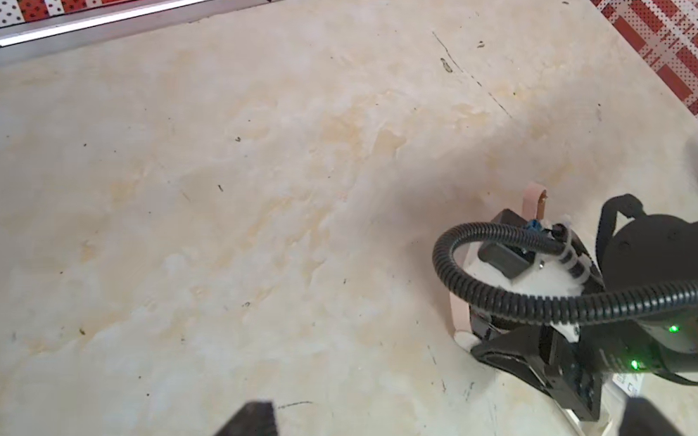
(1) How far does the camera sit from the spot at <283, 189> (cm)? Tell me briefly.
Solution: Close to 44.4 centimeters.
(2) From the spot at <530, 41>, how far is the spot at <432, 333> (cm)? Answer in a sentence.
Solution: My estimate is 43.2 centimeters.
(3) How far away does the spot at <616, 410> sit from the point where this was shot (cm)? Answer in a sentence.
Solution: The depth is 42.9 centimeters.
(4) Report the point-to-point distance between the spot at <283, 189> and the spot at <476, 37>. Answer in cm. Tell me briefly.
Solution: ~34.1 centimeters
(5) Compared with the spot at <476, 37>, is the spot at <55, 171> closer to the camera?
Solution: yes
